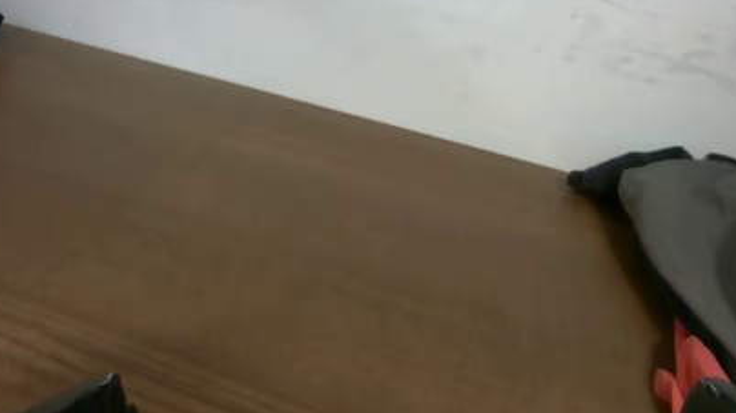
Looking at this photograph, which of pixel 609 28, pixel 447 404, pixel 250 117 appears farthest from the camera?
pixel 250 117

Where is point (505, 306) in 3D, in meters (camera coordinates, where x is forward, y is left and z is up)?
(0.403, -0.095, -0.069)

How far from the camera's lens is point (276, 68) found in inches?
25.70

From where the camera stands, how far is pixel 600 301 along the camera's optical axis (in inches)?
16.63

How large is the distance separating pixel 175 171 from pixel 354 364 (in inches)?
9.60

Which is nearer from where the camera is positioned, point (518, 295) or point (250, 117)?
point (518, 295)

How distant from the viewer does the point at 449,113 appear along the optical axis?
0.62 metres

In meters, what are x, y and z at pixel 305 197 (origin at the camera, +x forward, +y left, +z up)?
(0.487, 0.050, 0.008)

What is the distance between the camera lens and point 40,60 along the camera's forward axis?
0.65 metres

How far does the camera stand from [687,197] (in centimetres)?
48.4

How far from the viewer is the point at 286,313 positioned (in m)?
0.37

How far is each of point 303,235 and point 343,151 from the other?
15.2 centimetres

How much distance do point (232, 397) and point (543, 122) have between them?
1.381ft

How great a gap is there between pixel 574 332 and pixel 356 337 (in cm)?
14.9

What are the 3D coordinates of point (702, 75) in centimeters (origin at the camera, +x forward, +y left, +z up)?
(52.9, -31.3, 12.3)

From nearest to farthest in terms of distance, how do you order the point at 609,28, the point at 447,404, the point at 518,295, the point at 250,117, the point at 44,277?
the point at 447,404 < the point at 44,277 < the point at 518,295 < the point at 609,28 < the point at 250,117

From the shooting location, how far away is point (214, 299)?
0.37 m

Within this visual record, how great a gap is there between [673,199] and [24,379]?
1.546ft

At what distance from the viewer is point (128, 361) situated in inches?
12.54

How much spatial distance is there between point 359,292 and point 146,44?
45.4 cm

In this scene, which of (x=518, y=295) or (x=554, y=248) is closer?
(x=518, y=295)

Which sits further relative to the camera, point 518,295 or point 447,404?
point 518,295

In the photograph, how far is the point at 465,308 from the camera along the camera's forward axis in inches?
15.56
